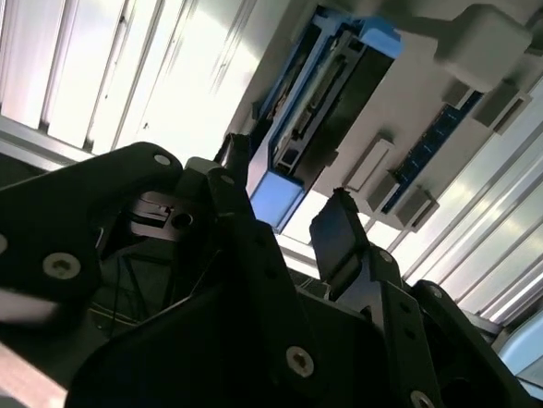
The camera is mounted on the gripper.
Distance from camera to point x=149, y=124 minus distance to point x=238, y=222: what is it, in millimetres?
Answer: ~230 mm
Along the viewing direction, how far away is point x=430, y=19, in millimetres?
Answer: ~191 mm
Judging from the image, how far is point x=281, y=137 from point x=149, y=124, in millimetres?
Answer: ~188 mm
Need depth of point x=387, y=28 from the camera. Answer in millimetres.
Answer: ~142 mm
